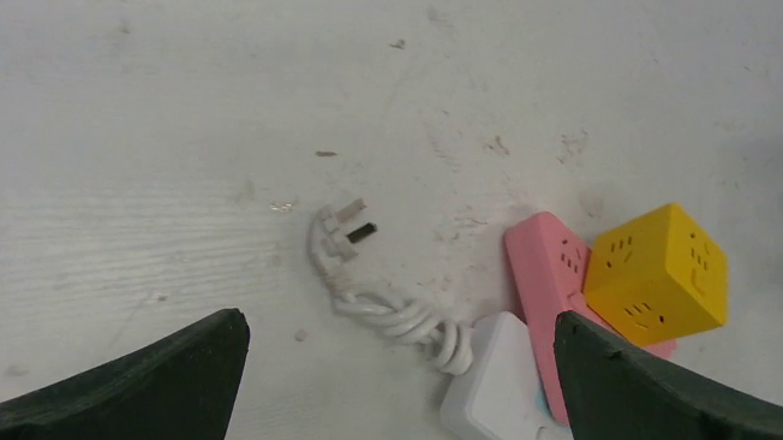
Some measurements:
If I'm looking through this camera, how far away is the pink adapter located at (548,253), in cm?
32.8 cm
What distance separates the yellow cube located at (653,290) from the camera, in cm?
29.7 cm
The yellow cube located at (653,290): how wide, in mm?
92 mm
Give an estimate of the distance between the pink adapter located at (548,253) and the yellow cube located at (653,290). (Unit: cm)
6.5 cm
